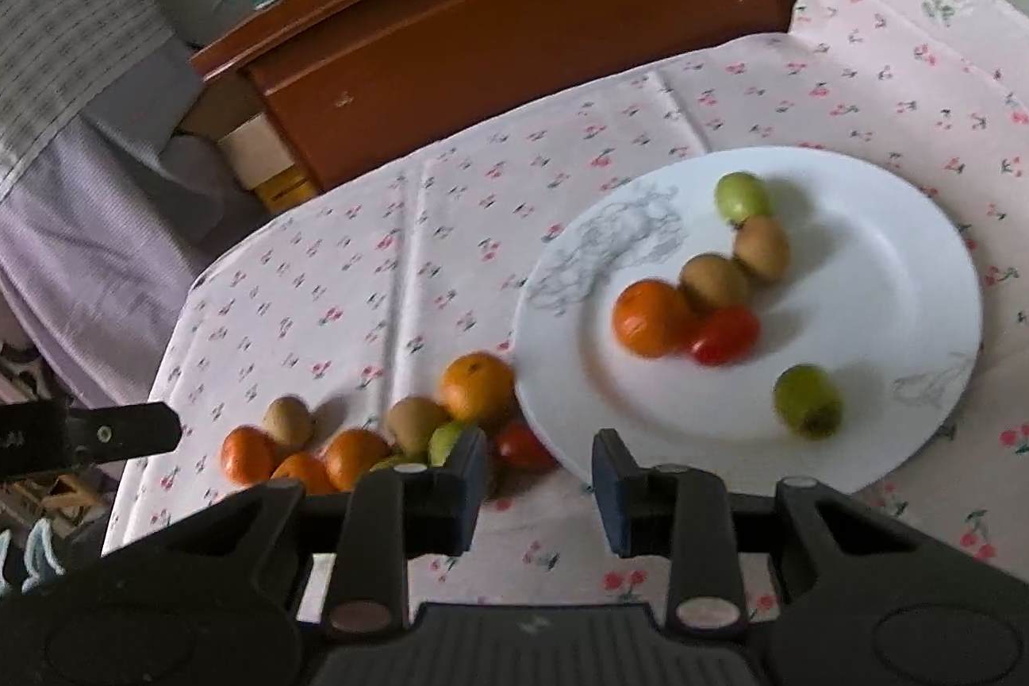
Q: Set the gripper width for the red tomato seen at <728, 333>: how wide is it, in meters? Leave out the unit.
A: 0.028
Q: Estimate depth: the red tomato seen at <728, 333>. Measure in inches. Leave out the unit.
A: 8.7
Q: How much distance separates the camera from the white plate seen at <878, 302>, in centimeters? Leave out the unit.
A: 21.7
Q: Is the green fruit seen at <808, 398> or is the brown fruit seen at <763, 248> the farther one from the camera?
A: brown fruit
